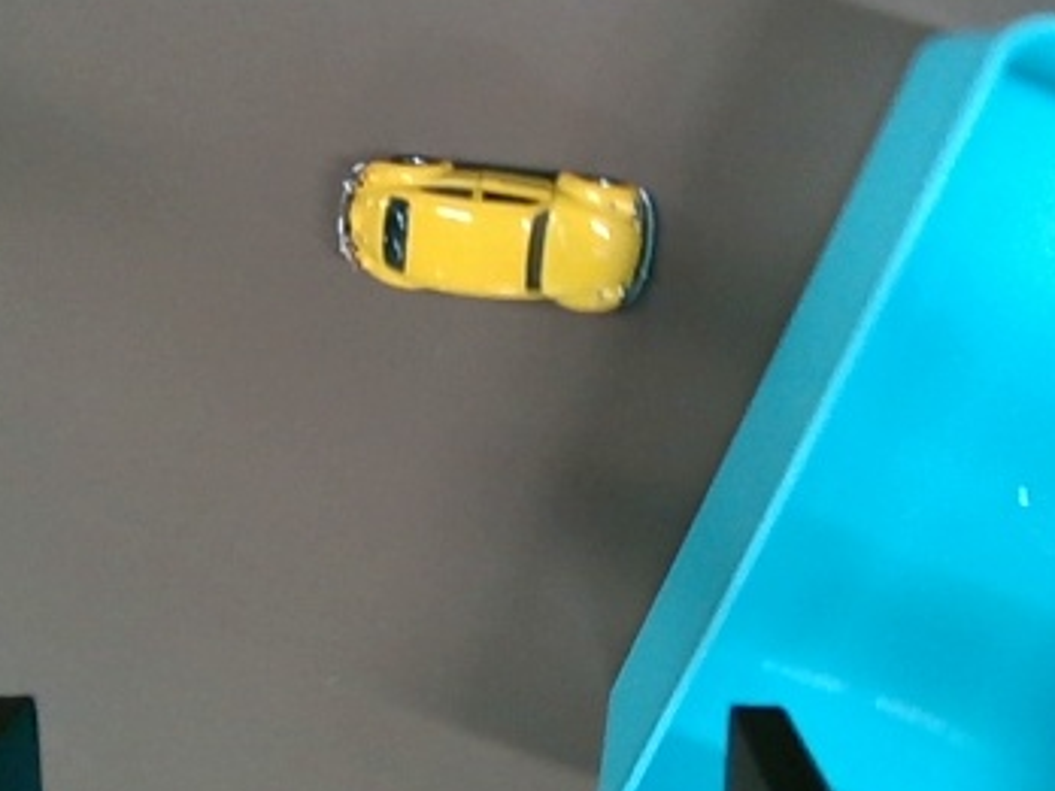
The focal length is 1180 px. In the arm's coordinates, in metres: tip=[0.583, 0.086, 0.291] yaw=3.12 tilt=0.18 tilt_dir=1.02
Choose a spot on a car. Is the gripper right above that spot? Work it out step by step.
Car: pixel (489, 228)
Spot straight below the gripper: (501, 274)
Offset right in the picture ≈ -0.004 m
Offset up in the picture ≈ 0.016 m
Picture right, in the arm's axes = (cos(yaw), sin(yaw)) = (cos(3.12), sin(3.12)) = (-1.000, 0.022)
Picture up, in the arm's axes = (-sin(yaw), cos(yaw)) = (-0.022, -1.000)
Move = offset right * picture right + offset up * picture up = -0.004 * (-1.000, 0.022) + 0.016 * (-0.022, -1.000) = (0.004, -0.016) m
Target = tip + move = (0.583, 0.086) + (0.004, -0.016) = (0.587, 0.070) m
Length of the move = sqrt(0.004^2 + (-0.016)^2) = 0.016 m
Lined up (within 0.02 m)? 0.016 < 0.02, so yes
